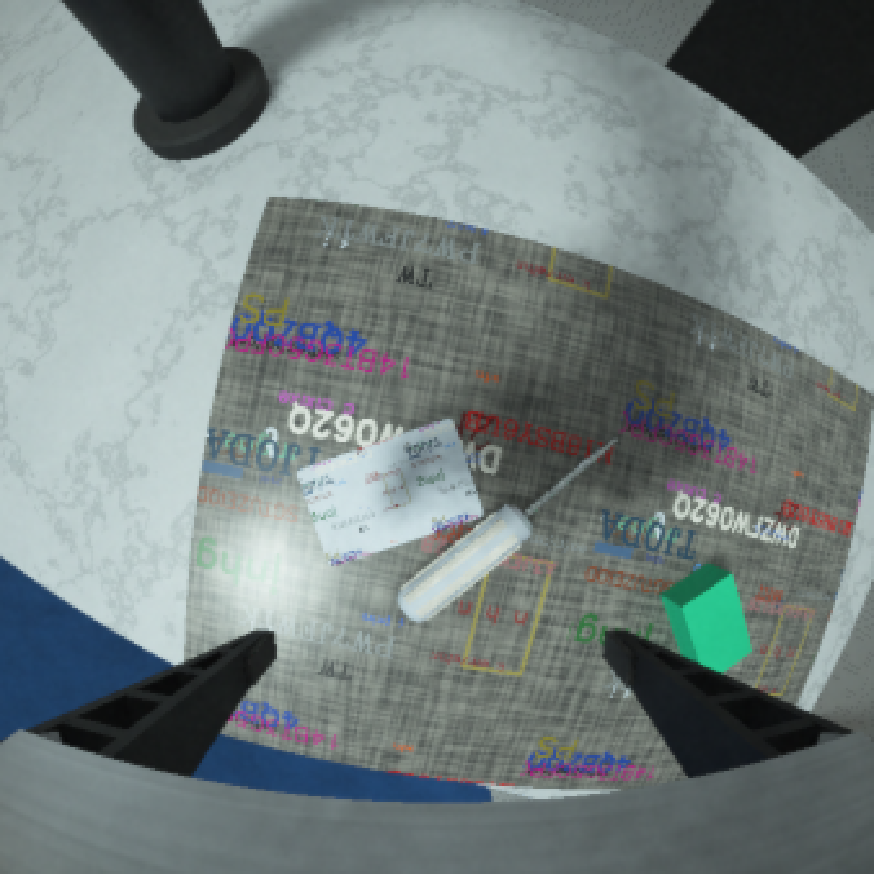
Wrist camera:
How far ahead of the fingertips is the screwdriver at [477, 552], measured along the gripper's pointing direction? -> Roughly 91 mm.
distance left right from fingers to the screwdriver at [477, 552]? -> 18 mm right.
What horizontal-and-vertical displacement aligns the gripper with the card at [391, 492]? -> 25 mm left / 40 mm up.
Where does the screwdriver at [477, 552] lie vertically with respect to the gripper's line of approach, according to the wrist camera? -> 12 mm up.
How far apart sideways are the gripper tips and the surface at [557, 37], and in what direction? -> 83 mm right.
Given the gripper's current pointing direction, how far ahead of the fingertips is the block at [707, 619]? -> Roughly 94 mm.
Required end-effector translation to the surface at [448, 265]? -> 5 mm right / 162 mm up / 108 mm forward.
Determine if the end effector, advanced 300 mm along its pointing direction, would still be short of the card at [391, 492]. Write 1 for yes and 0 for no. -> 0
